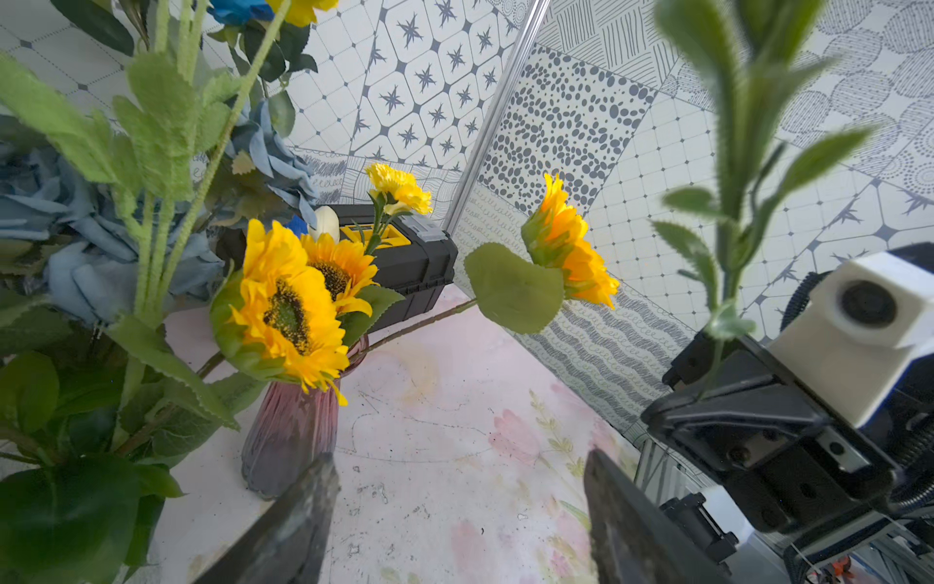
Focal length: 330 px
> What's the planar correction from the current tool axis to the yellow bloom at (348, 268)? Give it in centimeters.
left by 9.4, down by 2.5
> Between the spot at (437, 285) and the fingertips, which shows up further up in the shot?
the spot at (437, 285)
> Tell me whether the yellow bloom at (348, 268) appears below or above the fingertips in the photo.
above
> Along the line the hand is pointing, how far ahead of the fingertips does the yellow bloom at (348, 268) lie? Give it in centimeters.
18.8
